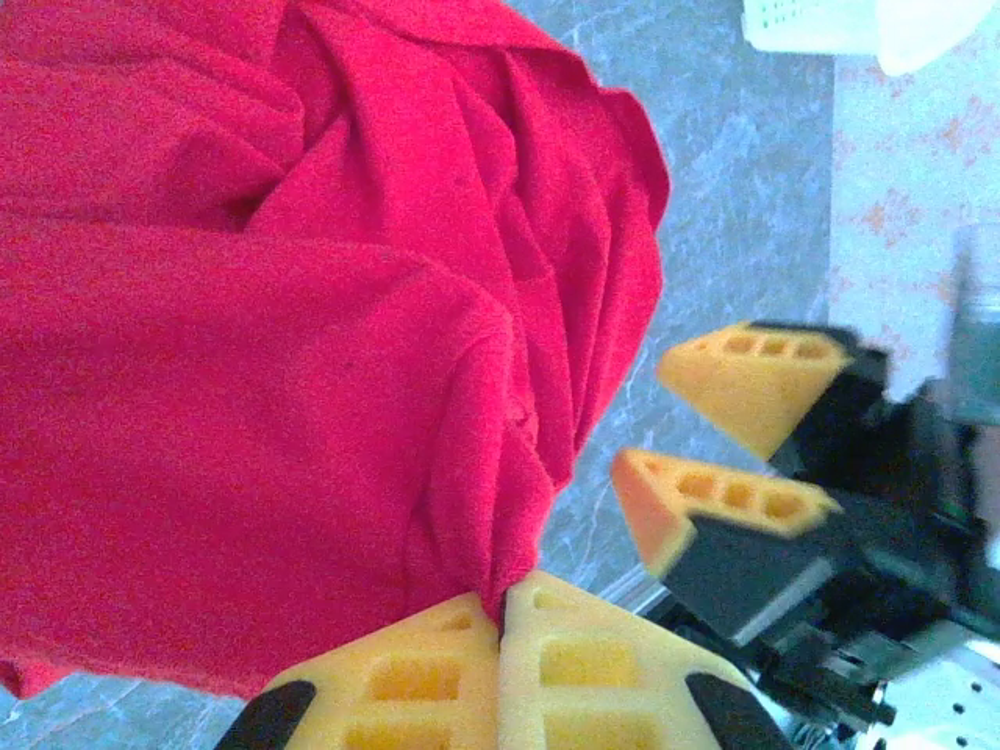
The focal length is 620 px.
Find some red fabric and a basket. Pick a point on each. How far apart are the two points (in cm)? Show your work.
Red fabric: at (307, 436), depth ≈ 16.1 cm
Basket: at (908, 32), depth ≈ 43.5 cm
Gap in the image plane ≈ 43.4 cm
Depth gap = 43.5 - 16.1 = 27.4 cm
Total distance = sqrt(gap in the image plane^2 + depth gap^2) = sqrt(43.4^2 + 27.4^2) = 51.3 cm
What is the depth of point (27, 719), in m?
0.220
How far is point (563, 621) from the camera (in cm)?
7.3
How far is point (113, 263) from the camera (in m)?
0.168
